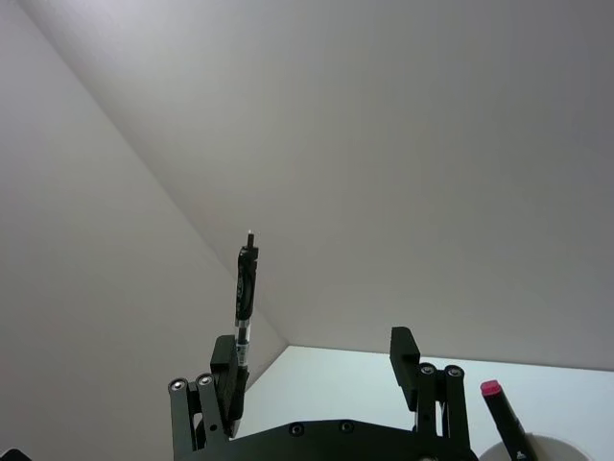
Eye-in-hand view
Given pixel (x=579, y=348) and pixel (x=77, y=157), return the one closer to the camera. pixel (x=579, y=348)
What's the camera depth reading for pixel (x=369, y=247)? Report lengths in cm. about 52.0 cm
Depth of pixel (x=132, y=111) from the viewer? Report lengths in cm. about 78.1 cm
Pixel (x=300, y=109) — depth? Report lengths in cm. about 44.9 cm
